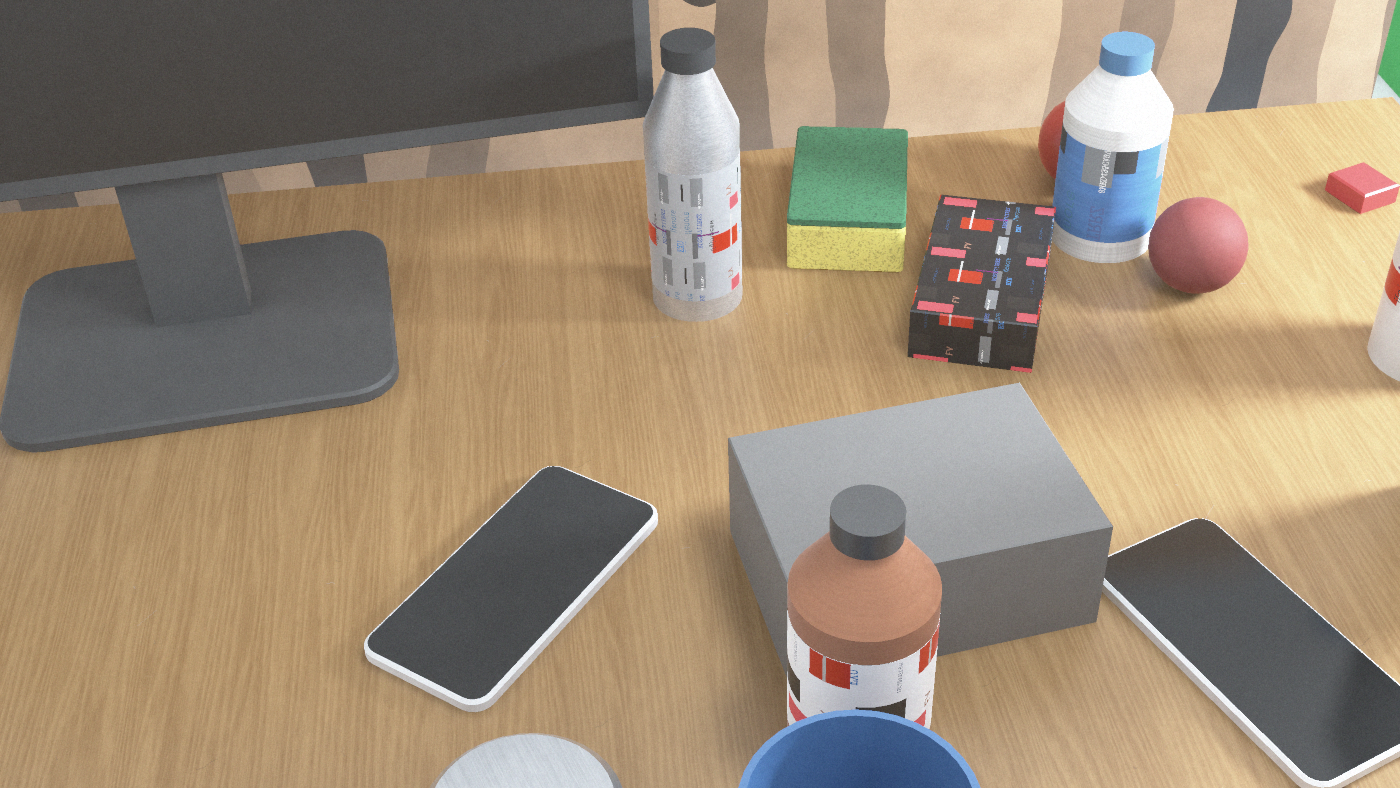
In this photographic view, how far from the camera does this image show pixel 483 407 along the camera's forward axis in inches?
36.37

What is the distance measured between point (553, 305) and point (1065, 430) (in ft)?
1.03

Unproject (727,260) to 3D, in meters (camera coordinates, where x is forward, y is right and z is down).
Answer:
(0.961, 0.016, -0.078)

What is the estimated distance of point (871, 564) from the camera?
0.65 meters

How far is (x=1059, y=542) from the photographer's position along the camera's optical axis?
742mm

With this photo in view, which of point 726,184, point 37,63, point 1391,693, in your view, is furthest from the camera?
point 726,184

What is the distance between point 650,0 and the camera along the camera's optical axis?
1103mm

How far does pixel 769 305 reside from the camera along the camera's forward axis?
0.99m

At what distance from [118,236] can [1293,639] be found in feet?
2.47

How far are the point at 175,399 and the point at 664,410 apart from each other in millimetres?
273

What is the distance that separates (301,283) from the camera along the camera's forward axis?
1.01 meters

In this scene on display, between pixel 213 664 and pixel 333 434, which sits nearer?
pixel 213 664

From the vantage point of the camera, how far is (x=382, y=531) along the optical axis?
849 mm

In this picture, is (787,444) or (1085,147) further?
(1085,147)

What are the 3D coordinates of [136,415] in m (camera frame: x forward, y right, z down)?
(0.912, -0.311, 0.012)

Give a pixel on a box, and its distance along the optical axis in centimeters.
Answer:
[958,499], 76.0 centimeters

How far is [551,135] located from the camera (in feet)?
3.80

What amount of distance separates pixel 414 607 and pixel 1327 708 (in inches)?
16.60
